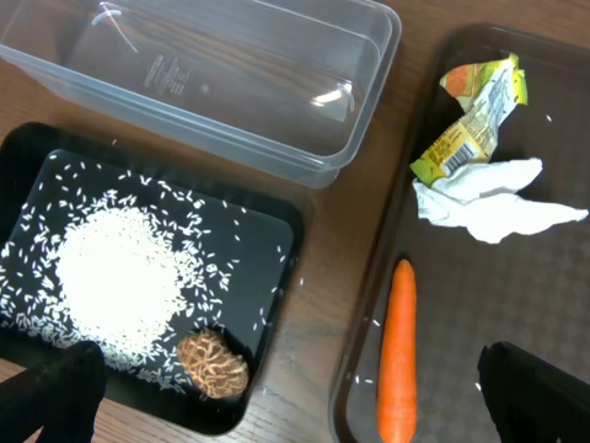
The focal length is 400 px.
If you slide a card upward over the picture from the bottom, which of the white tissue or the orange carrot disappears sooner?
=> The orange carrot
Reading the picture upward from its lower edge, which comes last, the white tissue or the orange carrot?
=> The white tissue
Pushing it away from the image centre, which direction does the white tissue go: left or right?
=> Right
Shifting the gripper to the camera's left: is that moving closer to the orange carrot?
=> No
